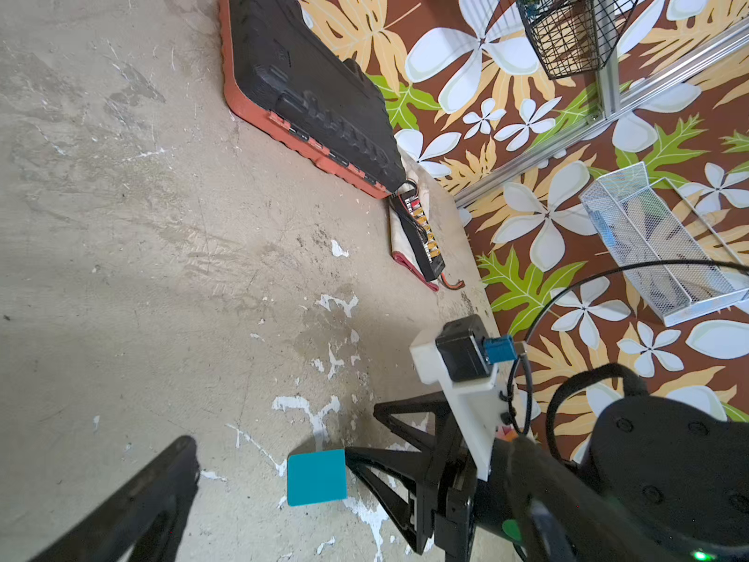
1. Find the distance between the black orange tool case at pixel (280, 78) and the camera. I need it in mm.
298
